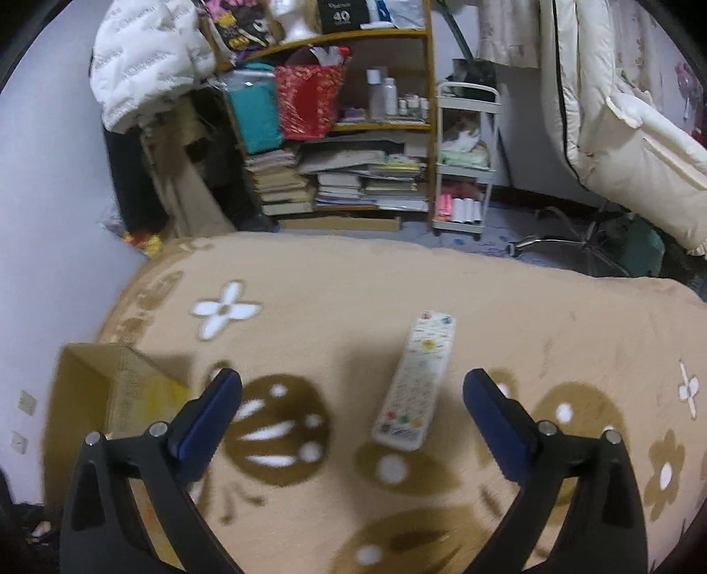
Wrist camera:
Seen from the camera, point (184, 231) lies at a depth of 969 mm.
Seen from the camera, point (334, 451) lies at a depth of 210 mm.
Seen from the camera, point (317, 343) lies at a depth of 282 mm.
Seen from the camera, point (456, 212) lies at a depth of 939 mm.
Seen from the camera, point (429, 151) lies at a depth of 817 mm.
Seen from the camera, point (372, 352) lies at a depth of 269 mm.
